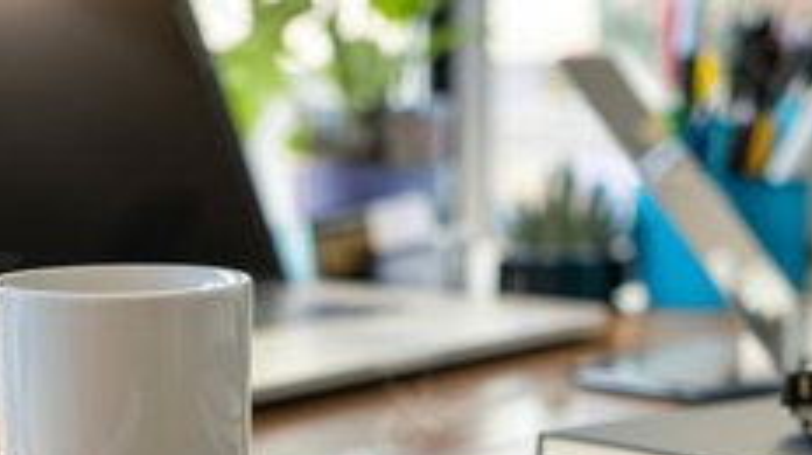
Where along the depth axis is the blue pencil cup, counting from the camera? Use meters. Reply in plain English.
About 1.515 m from the camera.

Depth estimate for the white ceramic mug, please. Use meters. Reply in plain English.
Estimated at 0.875 m.

